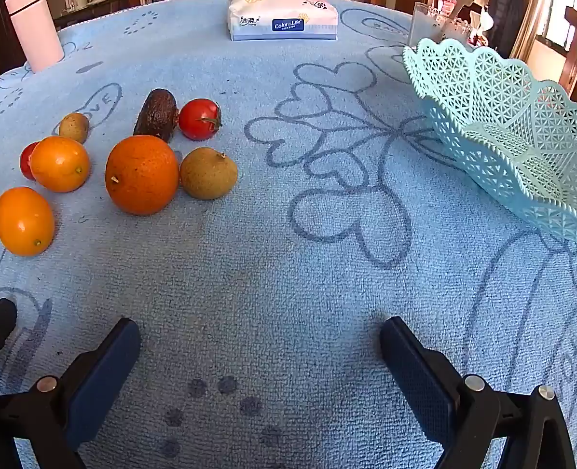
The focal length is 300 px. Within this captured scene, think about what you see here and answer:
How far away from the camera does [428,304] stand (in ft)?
0.38

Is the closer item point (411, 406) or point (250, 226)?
point (411, 406)

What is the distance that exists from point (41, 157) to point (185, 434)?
6.38 inches

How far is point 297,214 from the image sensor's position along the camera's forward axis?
0.463 ft

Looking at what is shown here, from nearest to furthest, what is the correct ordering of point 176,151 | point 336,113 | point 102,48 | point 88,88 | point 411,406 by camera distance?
point 411,406, point 176,151, point 336,113, point 88,88, point 102,48

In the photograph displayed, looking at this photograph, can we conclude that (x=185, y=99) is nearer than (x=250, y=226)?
No

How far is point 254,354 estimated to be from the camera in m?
0.10

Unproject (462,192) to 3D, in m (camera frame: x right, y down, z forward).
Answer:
(0.108, -0.026, 0.159)

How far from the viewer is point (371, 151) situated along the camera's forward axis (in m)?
0.17

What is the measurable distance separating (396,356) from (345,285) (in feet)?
0.12

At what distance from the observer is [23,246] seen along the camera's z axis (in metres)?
0.10

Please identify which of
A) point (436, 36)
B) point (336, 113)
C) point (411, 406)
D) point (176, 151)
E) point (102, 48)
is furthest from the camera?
point (102, 48)

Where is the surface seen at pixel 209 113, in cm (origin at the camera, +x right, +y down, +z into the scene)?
(-4.6, -7.2, 16.2)

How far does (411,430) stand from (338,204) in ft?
0.35

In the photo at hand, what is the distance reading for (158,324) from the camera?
0.11m

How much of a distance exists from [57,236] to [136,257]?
5.7cm

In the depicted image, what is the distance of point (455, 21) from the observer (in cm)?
24.7

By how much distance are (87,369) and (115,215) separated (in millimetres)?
93

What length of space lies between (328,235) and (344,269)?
0.73 inches

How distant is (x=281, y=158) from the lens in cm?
16.4

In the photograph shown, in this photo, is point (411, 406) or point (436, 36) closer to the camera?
point (411, 406)

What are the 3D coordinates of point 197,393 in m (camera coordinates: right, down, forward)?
(-0.031, 0.057, 0.091)

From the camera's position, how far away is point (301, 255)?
0.421 feet
